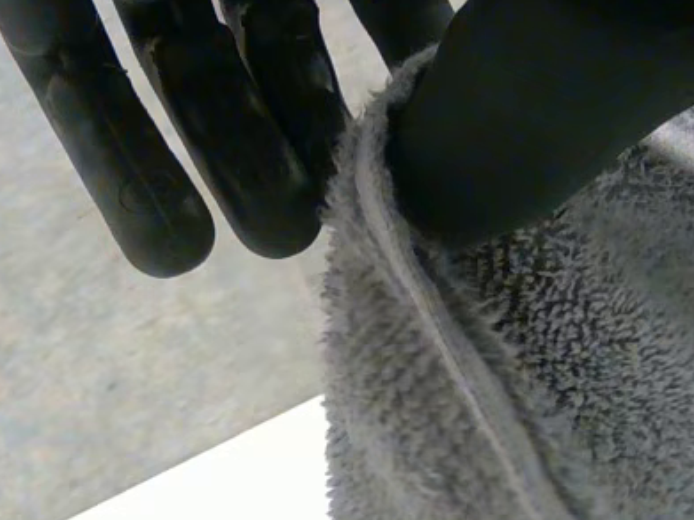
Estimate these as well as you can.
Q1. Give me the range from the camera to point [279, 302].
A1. 0.723 m

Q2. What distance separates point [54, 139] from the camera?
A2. 0.639 m

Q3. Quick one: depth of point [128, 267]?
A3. 0.667 m

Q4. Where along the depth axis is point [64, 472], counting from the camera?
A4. 0.654 m

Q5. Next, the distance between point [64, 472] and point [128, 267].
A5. 0.203 m

